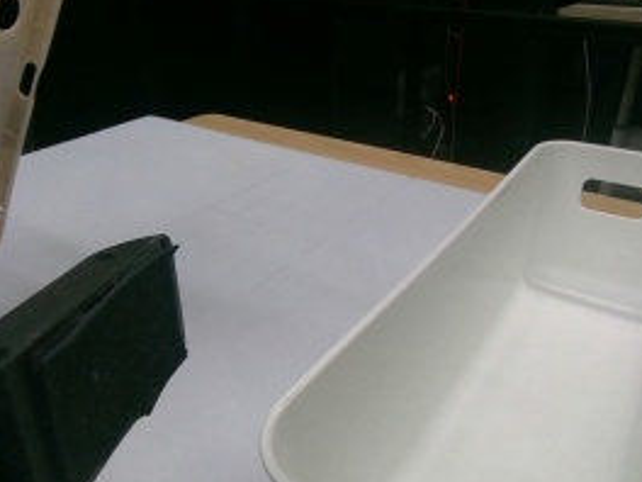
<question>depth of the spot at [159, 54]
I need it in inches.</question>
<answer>~60.0 in.</answer>
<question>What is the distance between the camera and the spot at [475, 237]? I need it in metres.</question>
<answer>~0.242 m.</answer>
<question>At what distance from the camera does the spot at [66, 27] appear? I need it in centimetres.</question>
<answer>~131.7 cm.</answer>
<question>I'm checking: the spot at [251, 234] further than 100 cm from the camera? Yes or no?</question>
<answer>No.</answer>
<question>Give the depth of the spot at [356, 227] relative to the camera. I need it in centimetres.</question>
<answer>~43.2 cm.</answer>
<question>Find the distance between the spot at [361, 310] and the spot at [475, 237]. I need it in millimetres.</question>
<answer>~116 mm.</answer>
